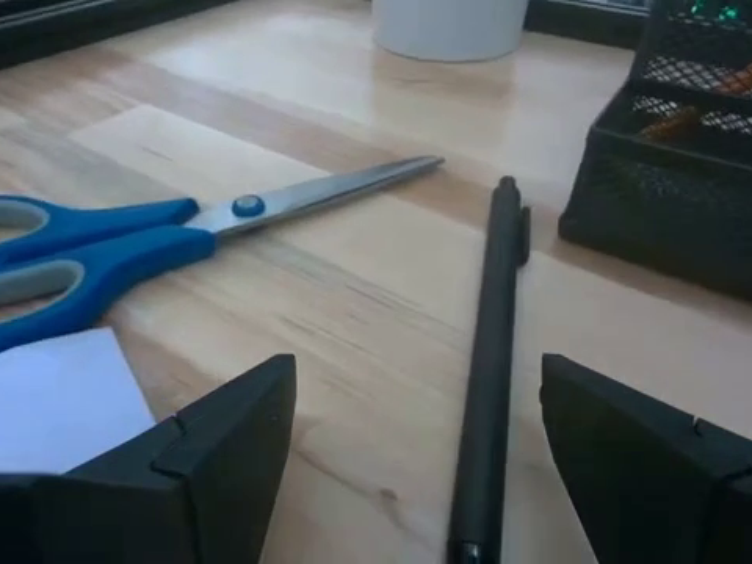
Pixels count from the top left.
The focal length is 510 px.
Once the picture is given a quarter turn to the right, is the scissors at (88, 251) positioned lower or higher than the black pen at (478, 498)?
higher

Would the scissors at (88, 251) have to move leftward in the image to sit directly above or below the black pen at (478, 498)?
no

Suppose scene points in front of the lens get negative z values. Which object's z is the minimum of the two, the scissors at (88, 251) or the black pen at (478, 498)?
the scissors

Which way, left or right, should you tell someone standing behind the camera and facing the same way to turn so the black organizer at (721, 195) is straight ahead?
right

